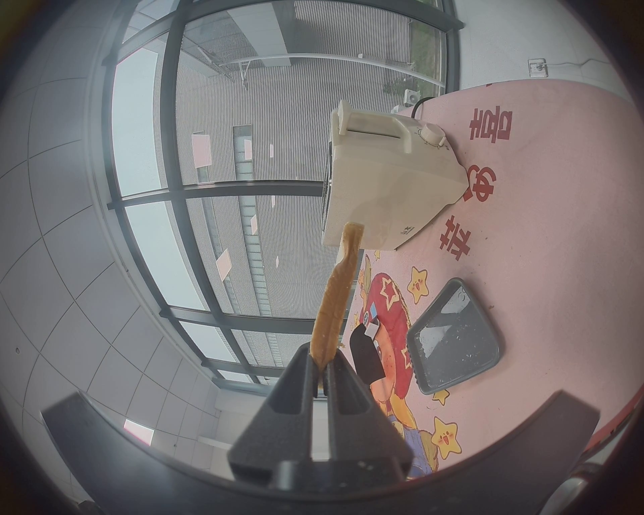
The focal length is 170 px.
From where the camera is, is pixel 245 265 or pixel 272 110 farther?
pixel 245 265

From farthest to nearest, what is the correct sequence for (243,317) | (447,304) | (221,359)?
(221,359) > (243,317) > (447,304)

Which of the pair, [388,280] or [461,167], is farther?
[388,280]

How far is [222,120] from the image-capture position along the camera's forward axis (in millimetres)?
847

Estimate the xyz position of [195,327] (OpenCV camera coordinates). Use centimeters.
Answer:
(-175.8, 98.2, 199.9)

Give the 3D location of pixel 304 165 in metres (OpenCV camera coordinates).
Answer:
(-0.109, -0.597, 1.047)

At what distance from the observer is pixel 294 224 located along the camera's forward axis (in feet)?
4.306

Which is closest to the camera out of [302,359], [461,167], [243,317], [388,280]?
[302,359]

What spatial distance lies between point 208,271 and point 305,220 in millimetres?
1084

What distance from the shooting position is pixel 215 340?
85.16 inches

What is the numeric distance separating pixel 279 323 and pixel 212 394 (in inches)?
106.84

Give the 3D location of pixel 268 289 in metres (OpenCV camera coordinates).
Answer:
(-0.528, 0.317, 1.671)

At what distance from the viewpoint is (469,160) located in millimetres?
145

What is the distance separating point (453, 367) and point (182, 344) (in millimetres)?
3212

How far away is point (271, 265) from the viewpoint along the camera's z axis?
1.517 metres

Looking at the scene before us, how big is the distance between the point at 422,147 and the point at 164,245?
2.010 meters

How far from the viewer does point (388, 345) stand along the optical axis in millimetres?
340

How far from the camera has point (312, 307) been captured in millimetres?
1844

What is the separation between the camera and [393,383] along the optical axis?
29.2cm

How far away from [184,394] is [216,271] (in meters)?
2.370

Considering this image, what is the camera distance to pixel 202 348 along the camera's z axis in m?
2.338

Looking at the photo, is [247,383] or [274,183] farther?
[247,383]

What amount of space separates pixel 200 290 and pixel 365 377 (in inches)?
73.38
